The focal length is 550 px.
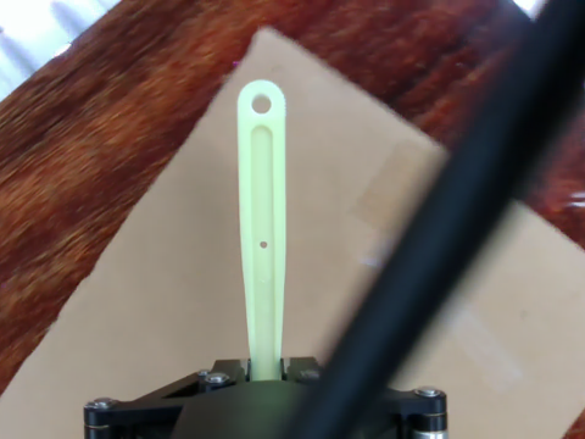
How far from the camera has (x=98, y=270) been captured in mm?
338

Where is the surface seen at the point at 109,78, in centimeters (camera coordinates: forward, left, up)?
(34.2, 11.5, 8.8)

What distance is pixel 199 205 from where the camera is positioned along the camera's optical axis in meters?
0.339

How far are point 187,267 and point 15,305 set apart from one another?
0.112 meters

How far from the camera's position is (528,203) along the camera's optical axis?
0.343 meters

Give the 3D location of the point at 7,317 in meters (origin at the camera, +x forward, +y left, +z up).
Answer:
(0.341, 0.179, -0.062)

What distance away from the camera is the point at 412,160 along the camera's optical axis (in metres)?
0.338

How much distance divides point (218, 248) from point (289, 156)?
7.1 centimetres

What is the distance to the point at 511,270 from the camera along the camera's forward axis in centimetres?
33.9

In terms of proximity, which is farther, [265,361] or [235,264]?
[235,264]

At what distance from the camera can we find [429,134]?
0.342 m

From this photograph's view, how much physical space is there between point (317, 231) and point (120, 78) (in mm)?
156

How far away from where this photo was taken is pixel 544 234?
34.0 cm

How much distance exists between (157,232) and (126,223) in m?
0.021

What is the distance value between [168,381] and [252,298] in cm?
19.4

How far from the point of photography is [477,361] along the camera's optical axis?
338 millimetres

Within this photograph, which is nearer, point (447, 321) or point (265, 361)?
point (265, 361)

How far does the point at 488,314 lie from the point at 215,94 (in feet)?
0.702

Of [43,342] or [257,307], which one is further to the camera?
[43,342]

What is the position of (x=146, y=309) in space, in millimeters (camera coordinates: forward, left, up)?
(337, 90, -56)

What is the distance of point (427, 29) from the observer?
1.126 ft
